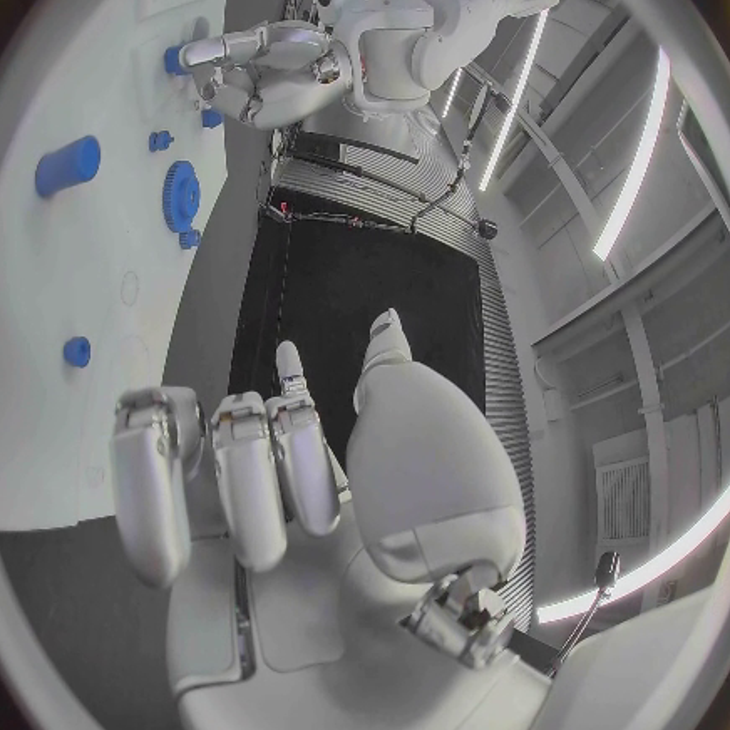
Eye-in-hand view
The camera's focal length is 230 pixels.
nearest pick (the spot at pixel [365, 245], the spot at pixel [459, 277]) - The spot at pixel [365, 245].
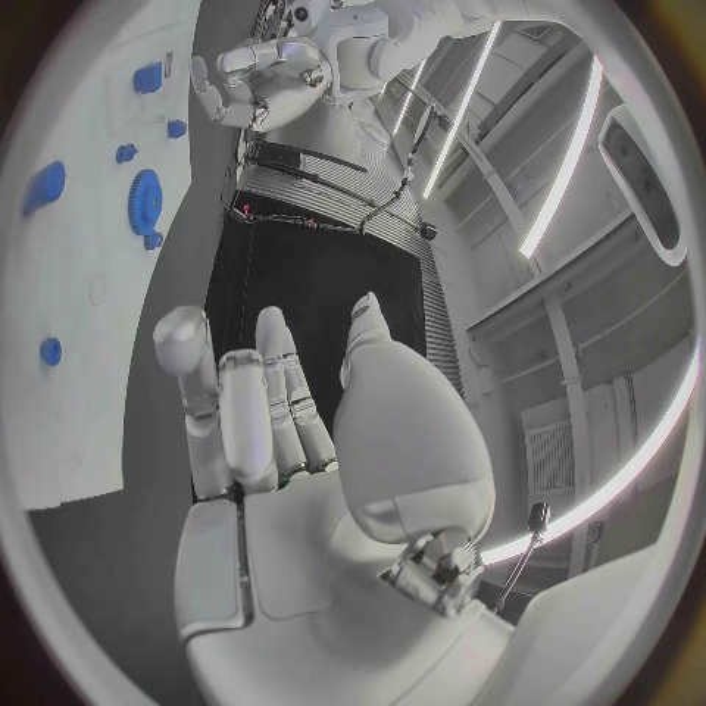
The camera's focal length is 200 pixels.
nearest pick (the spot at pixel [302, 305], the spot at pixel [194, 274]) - The spot at pixel [194, 274].
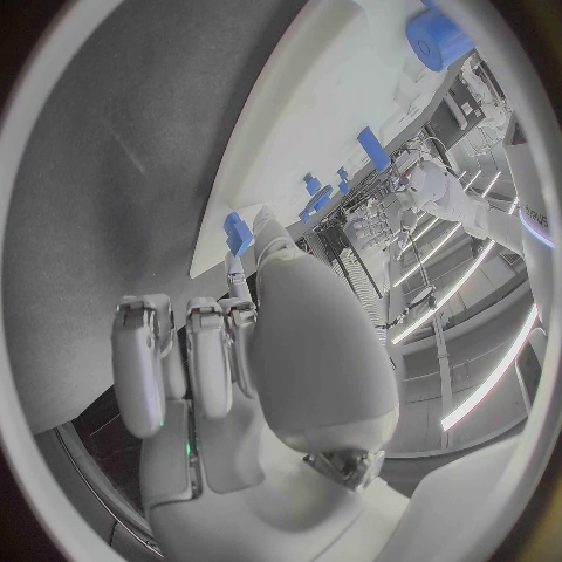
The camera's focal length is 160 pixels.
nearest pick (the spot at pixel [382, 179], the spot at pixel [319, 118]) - The spot at pixel [319, 118].
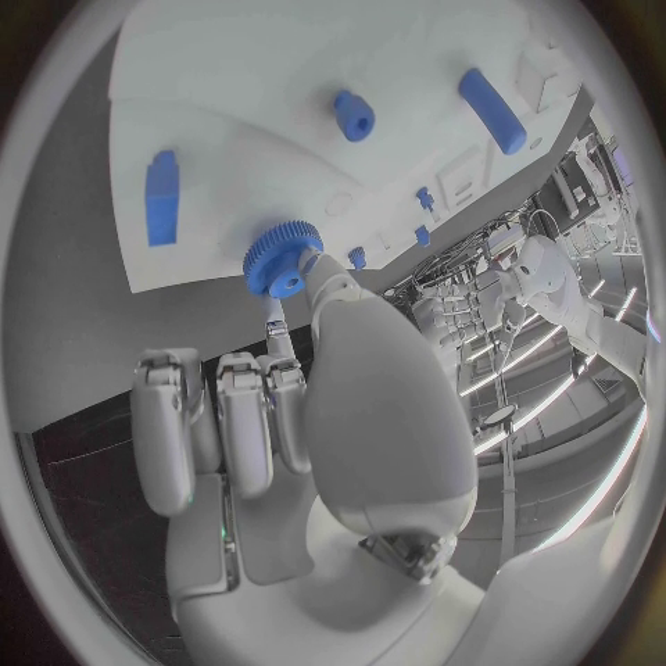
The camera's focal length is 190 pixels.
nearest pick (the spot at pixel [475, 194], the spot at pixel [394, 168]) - The spot at pixel [394, 168].
